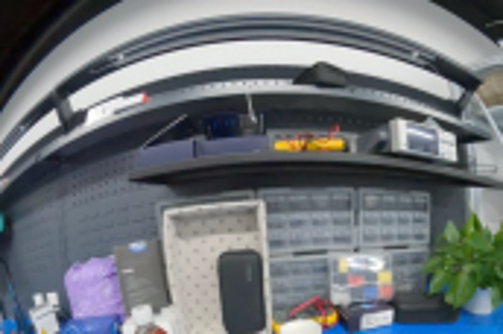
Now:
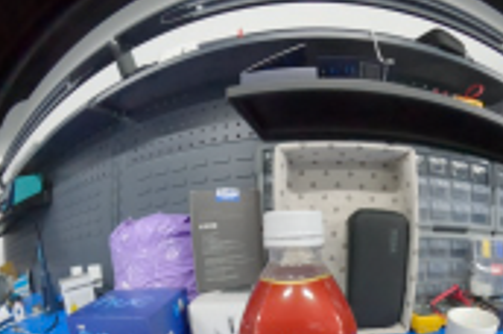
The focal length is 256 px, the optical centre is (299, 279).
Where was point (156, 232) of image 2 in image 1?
[95, 276]
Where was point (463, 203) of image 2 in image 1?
[323, 229]
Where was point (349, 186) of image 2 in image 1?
[221, 230]
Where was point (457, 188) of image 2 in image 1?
[317, 218]
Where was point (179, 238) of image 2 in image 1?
[111, 278]
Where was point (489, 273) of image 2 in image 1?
[346, 286]
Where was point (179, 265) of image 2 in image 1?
[113, 297]
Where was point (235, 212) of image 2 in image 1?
[144, 259]
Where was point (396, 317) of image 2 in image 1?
[261, 325]
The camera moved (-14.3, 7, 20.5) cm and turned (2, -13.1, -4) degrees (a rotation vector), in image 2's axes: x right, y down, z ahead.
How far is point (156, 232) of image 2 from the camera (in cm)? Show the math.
Same point in image 1: (95, 276)
Lens distortion: too large to triangulate
Depth by eye: about 45.2 cm
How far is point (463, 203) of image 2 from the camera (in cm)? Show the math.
Same point in image 1: (323, 229)
Lens distortion: too large to triangulate
Depth by eye: about 48.5 cm
